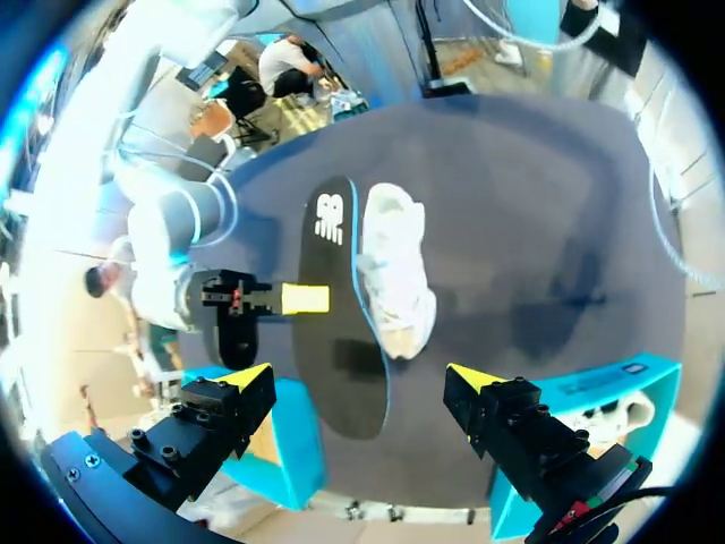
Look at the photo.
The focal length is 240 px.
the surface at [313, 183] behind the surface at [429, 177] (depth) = 104mm.
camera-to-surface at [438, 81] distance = 867mm.
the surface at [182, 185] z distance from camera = 301mm.
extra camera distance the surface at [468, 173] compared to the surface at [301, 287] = 200mm.
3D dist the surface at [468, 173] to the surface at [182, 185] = 524mm.
